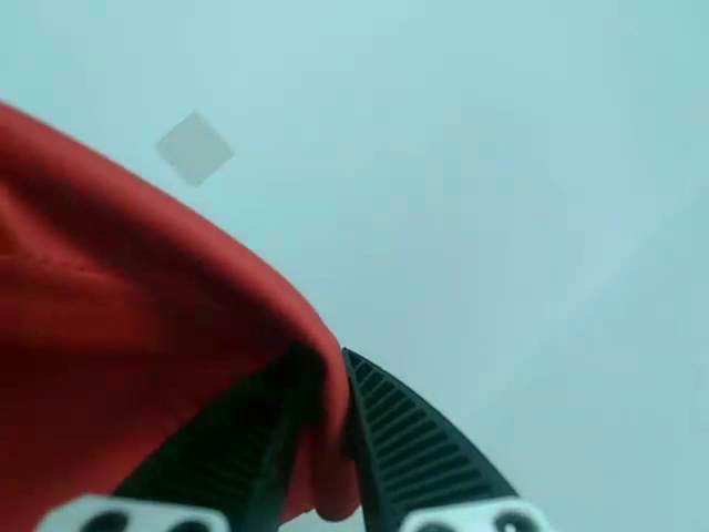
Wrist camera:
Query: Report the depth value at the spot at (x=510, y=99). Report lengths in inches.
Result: around 17.4 inches
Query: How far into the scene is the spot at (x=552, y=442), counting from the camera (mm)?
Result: around 504 millimeters
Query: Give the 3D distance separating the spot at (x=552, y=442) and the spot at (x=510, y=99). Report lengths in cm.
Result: around 33.4 centimeters
